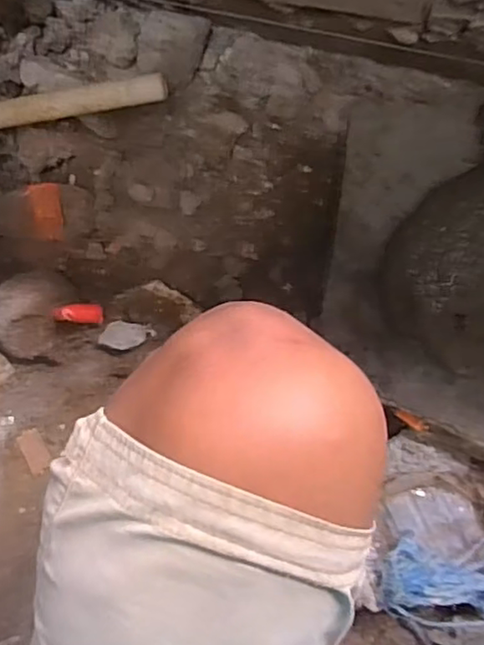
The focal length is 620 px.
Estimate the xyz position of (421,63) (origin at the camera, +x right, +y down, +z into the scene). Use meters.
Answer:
(0.168, -0.245, 0.591)

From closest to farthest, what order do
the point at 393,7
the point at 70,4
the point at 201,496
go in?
1. the point at 201,496
2. the point at 393,7
3. the point at 70,4

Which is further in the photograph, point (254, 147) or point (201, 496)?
point (254, 147)

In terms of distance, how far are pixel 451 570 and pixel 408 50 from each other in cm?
50.6

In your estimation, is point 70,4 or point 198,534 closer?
point 198,534

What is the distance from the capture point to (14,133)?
2.085ft

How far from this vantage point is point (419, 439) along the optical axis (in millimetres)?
687

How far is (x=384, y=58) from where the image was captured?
23.81 inches

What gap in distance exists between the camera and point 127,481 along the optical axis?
27.3cm

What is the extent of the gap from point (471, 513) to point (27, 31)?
2.173ft

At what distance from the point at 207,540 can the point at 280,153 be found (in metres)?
0.486

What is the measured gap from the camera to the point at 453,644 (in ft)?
2.190

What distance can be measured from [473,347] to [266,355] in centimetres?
41.8

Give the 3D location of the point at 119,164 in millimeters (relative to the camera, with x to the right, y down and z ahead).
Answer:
(-137, -176, 671)

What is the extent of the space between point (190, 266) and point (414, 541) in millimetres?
365

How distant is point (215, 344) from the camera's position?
0.278 metres

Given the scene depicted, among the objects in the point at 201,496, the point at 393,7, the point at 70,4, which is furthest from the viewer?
the point at 70,4

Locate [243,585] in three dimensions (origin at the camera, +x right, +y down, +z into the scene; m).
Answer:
(0.000, 0.111, 0.264)

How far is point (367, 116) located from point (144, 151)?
24.2 cm

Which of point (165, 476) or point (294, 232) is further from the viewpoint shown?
point (294, 232)

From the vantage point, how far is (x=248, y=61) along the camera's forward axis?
638 millimetres

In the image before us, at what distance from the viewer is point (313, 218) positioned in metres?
0.673

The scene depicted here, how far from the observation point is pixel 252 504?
9.97 inches
